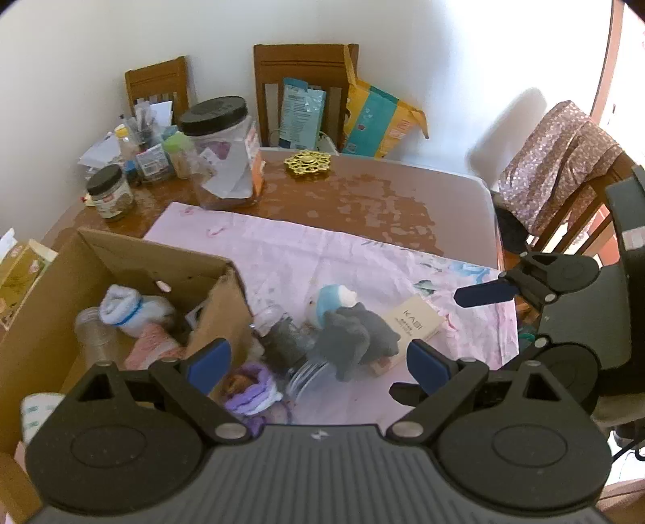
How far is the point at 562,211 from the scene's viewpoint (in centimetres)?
63.2

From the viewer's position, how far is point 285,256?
351mm

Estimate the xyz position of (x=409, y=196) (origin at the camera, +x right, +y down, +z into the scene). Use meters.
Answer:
(0.133, -0.110, 0.416)

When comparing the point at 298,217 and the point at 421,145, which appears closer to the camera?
the point at 298,217

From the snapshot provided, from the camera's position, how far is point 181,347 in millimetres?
242

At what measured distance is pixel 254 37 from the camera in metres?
0.816

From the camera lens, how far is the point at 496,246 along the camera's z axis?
35.6 centimetres

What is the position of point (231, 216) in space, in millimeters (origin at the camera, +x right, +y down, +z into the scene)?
(-122, -77, 403)

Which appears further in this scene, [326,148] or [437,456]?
[326,148]

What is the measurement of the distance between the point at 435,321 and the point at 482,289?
7.2 centimetres

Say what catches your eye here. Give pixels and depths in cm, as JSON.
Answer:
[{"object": "cardboard box", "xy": [121, 258], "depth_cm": 26.8}]

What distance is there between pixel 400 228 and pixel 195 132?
28.6 centimetres

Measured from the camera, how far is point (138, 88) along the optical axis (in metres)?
1.002

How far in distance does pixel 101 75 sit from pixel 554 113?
68.27 inches

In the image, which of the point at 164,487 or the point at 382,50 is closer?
the point at 164,487

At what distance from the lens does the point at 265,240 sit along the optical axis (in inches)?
14.48

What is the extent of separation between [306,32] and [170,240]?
2.869 ft

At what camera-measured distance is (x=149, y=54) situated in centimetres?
89.8
